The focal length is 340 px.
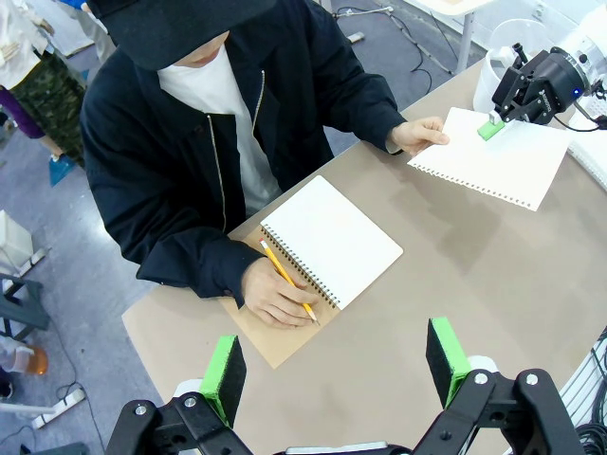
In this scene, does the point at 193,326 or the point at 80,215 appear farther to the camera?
the point at 80,215

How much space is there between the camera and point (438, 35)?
2009 mm

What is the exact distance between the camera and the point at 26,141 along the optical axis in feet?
7.29

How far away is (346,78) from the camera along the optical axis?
2.013 ft

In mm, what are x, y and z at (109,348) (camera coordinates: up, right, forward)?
(-571, -941, 1427)

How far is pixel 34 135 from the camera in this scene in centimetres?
150.4

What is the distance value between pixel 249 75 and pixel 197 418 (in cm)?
52.8

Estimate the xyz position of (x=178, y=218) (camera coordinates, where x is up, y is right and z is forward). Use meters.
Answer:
(0.022, -0.210, 0.559)

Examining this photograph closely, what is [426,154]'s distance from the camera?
48.5 cm

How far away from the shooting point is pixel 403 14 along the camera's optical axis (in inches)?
84.38

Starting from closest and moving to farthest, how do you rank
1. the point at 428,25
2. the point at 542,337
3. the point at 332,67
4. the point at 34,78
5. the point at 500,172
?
the point at 500,172 → the point at 542,337 → the point at 332,67 → the point at 34,78 → the point at 428,25

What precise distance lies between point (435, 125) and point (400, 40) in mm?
1943

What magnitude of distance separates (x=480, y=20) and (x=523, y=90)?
6.673 feet

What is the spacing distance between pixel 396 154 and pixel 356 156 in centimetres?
7.8

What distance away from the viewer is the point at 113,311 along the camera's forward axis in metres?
1.50

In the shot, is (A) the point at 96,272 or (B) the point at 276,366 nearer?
(B) the point at 276,366

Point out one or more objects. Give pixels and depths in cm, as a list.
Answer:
- sheet (494, 157): 40.6 cm

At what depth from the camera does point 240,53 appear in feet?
1.59
